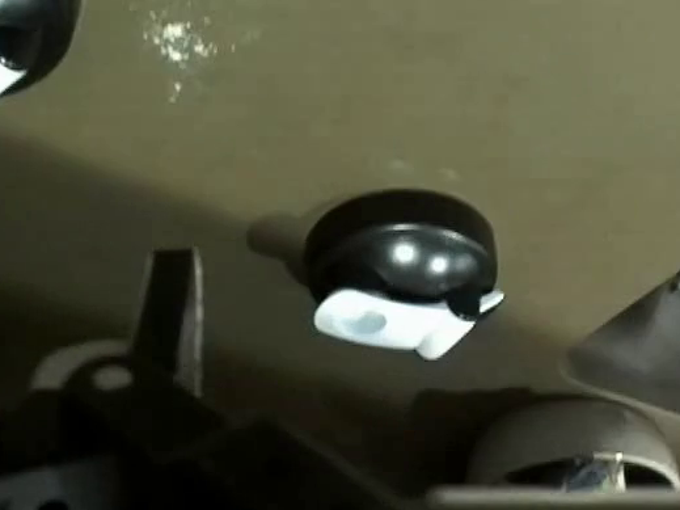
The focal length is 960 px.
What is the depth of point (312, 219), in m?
0.472
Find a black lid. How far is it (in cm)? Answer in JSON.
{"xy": [401, 231], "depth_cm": 44.0}
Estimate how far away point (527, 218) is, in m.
0.466
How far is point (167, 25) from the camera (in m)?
0.383
